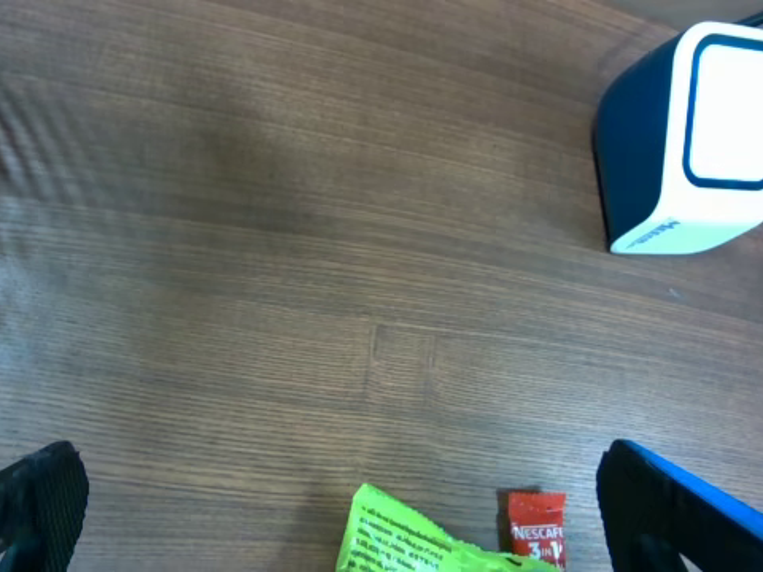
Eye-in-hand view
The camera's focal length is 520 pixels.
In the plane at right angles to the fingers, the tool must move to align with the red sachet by 108 millimeters right and 167 millimeters down.
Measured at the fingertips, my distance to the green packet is 177 millimeters.
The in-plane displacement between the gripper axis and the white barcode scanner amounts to 197 millimeters right and 27 millimeters up.
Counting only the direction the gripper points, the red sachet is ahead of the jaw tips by 135 millimeters.
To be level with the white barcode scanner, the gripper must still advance 232 millimeters.
